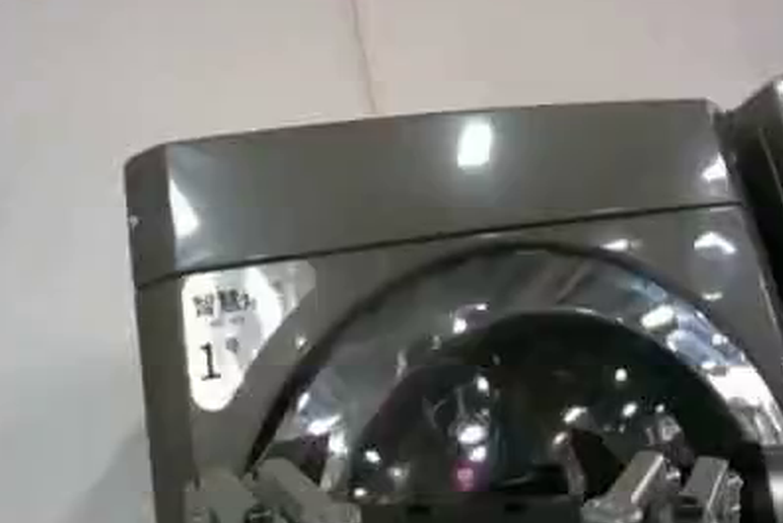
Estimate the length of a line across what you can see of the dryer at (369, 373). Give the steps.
Physical size ≈ 63.0 cm
Endpoints: (146, 399), (779, 326)
Size in the image = √((779 − 146)² + (399 − 326)²) = 637 px
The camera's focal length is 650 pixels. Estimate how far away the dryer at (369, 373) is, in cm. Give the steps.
Distance = focal length × physical size ÷ size in the image = 650 × 63.0 ÷ 637 = 64.3 cm
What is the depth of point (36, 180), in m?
1.209
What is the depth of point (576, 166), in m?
0.672
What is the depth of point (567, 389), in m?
0.609
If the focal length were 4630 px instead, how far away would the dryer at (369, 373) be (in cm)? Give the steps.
Distance = focal length × physical size ÷ size in the image = 4630 × 63.0 ÷ 637 = 457.9 cm
